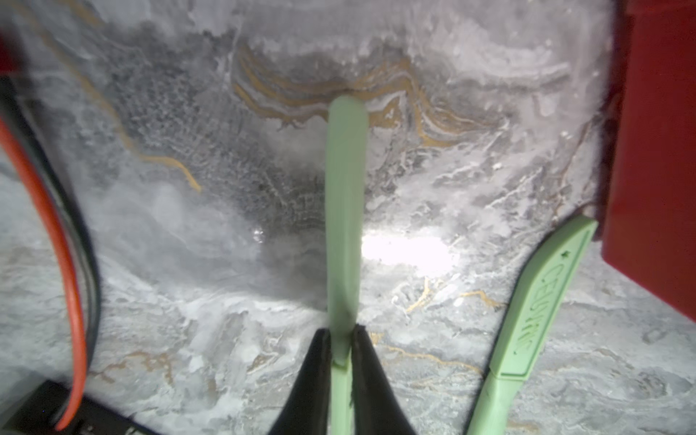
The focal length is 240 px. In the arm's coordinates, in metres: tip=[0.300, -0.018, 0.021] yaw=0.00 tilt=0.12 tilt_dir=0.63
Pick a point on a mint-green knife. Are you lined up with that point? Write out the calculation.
Mint-green knife: pixel (549, 269)
Spot straight below the gripper: (343, 344)
Error right in the picture ≈ 0.087 m
Error up in the picture ≈ 0.021 m
Picture right, in the arm's axes = (cos(yaw), sin(yaw)) = (cos(0.00), sin(0.00)) = (1.000, 0.000)
Picture up, in the arm's axes = (-sin(yaw), cos(yaw)) = (0.000, 1.000)
Move = error right * picture right + error up * picture up = 0.087 * (1.000, 0.000) + 0.021 * (0.000, 1.000) = (0.087, 0.021) m
Goal = tip + move = (0.300, -0.018) + (0.087, 0.021) = (0.387, 0.003) m
Length of the move = sqrt(0.087^2 + 0.021^2) = 0.089 m
Lined up (within 0.02 m)? 0.089 >= 0.02, so no
